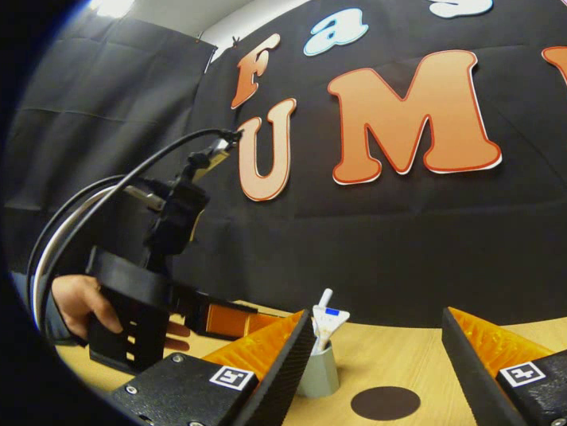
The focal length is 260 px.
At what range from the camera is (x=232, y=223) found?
2.634ft

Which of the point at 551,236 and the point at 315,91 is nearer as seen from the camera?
the point at 551,236

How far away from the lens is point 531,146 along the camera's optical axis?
241mm

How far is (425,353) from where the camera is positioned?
323 millimetres

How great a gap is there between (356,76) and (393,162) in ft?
0.77

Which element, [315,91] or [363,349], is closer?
[363,349]

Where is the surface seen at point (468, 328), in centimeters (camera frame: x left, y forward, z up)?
(-8.7, 9.3, -7.1)

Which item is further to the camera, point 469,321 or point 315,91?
point 315,91

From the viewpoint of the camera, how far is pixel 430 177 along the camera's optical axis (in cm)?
37.9

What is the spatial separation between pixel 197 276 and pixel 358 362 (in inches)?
31.43

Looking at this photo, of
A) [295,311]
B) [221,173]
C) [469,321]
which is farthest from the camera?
[221,173]

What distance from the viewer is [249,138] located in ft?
2.40

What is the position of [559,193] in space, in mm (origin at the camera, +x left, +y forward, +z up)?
(-411, 216, 30)

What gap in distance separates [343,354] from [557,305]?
1.370 feet

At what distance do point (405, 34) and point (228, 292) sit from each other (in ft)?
3.23

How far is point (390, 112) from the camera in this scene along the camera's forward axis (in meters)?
0.41

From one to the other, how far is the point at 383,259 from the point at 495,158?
30.2 centimetres

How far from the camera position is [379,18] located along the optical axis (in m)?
0.41

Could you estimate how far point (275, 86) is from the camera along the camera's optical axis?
0.65 meters

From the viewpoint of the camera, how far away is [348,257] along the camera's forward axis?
523 mm

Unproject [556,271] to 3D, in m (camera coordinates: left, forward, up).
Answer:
(-0.428, 0.227, -0.124)

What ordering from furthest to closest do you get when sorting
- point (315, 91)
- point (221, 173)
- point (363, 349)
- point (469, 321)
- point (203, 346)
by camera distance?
point (221, 173) → point (315, 91) → point (203, 346) → point (363, 349) → point (469, 321)

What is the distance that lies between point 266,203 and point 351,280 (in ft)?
1.04
